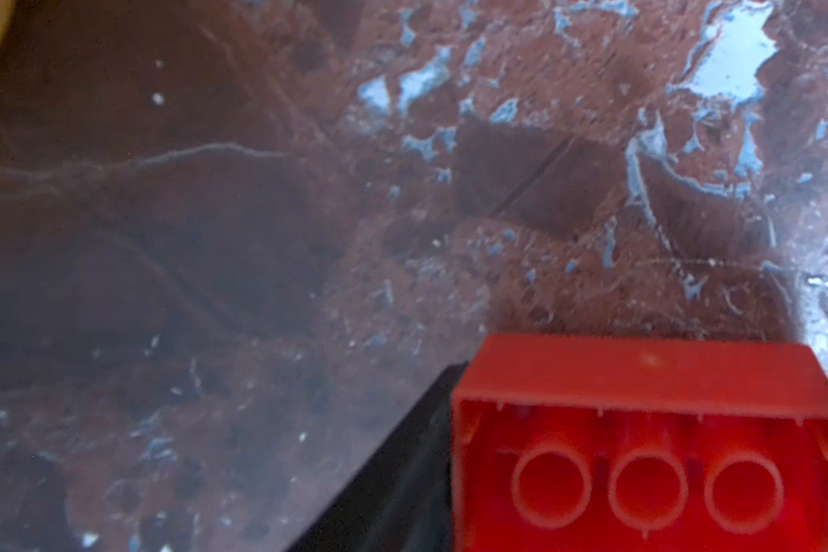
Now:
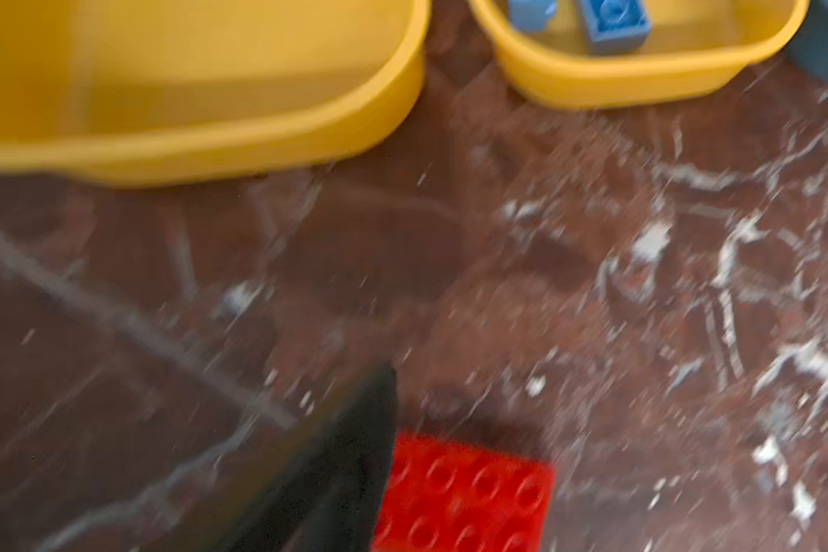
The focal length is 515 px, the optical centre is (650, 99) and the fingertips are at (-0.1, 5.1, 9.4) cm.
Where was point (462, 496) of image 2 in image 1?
out of view
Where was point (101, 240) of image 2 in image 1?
out of view
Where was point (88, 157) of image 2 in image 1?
out of view
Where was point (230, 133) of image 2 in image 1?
out of view
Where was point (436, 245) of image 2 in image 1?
[259, 225]
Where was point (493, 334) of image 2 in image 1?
[449, 356]
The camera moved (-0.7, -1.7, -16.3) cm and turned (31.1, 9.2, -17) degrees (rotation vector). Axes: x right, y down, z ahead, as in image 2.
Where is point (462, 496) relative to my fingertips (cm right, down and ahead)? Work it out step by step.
In image 1: out of view, so can't triangulate
Estimated depth ≈ 18.6 cm
Right of the camera ≈ -6.8 cm
Down from the camera ≈ 13.4 cm
From the fingertips = (right, down, depth) - fingertips = (-6.8, 13.4, 18.6) - (-0.1, 5.1, 9.4) = (-6.7, 8.3, 9.2) cm
Would closing now pinch that exact spot? no
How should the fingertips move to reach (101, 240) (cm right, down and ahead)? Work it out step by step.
In image 1: out of view, so can't triangulate
Estimated depth ≈ 20.4 cm
Right of the camera ≈ -21.8 cm
Down from the camera ≈ 5.2 cm
From the fingertips = (right, down, depth) - fingertips = (-21.8, 5.2, 20.4) - (-0.1, 5.1, 9.4) = (-21.7, 0.1, 11.0) cm
Would closing now pinch that exact spot? no
